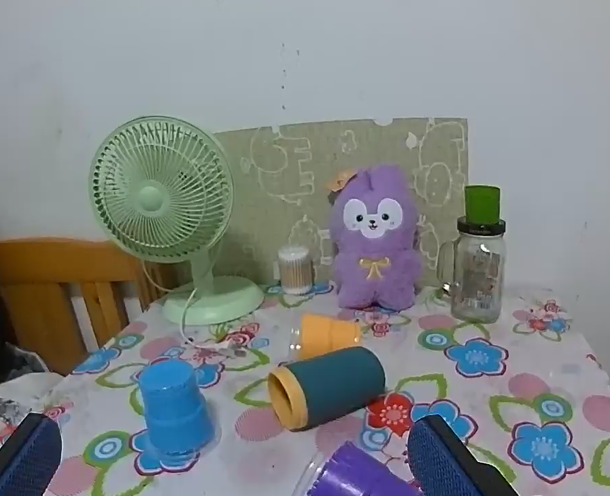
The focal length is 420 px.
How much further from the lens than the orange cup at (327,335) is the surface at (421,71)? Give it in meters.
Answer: Approx. 0.161 meters.
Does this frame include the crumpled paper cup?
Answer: No.
